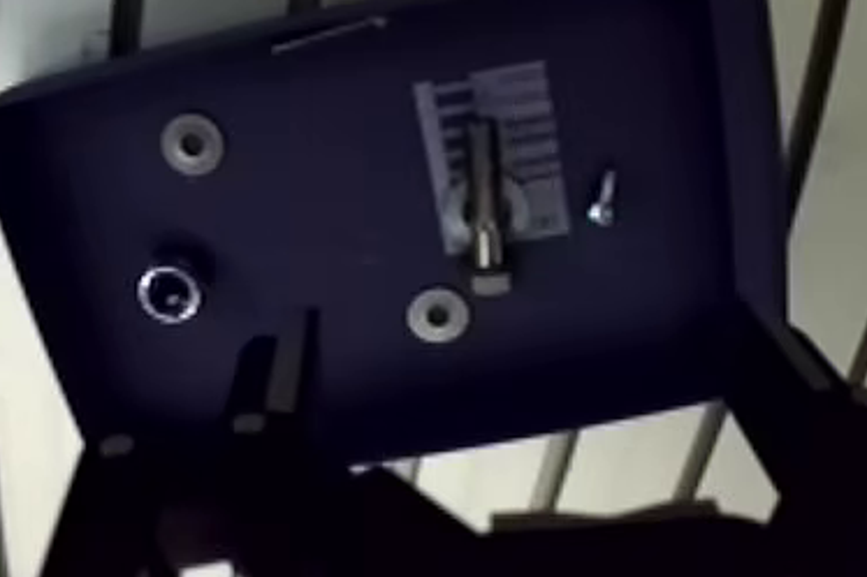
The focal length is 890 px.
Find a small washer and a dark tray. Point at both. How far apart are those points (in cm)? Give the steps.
Small washer: pixel (436, 313), depth ≈ 26.0 cm
Dark tray: pixel (587, 348), depth ≈ 26.2 cm
Offset in the image plane ≈ 4.8 cm
Depth offset = 26.2 - 26.0 = 0.2 cm
Total distance = sqrt(offset in the image plane^2 + depth offset^2) = sqrt(4.8^2 + 0.2^2) = 4.8 cm
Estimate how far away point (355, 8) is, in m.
0.212
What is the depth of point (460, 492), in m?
0.289
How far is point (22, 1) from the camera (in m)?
0.238
